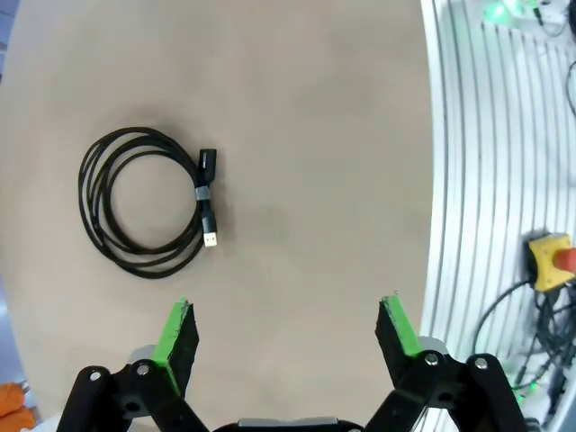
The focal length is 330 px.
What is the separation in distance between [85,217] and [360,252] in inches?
12.22

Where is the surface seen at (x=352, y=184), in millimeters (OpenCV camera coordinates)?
(65, -37, 315)

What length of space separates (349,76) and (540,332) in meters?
0.533

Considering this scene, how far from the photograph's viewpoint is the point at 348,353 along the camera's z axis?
0.336m

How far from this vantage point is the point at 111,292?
348 mm

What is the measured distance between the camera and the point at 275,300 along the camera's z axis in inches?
13.14

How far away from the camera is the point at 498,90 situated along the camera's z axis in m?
0.422

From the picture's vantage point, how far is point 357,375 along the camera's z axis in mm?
339

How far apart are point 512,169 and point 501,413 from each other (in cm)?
50.0

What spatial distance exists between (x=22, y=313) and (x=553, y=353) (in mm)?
909

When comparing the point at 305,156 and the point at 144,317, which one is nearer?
the point at 305,156

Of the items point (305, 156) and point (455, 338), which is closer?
point (305, 156)

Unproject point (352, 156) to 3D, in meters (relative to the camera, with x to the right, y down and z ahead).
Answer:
(0.065, -0.065, 0.311)

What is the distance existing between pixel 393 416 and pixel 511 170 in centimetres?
51.3

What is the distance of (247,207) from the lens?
12.78 inches

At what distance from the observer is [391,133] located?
1.003 feet

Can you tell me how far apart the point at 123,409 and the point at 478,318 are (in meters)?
0.545

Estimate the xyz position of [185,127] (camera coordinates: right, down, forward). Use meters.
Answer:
(-0.105, -0.099, 0.319)

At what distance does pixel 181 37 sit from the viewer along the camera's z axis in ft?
1.009

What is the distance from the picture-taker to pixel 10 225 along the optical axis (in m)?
0.352

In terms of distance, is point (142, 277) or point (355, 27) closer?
point (355, 27)

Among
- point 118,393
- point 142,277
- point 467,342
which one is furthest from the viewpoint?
point 467,342

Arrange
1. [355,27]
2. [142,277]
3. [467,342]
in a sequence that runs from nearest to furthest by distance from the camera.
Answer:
[355,27], [142,277], [467,342]
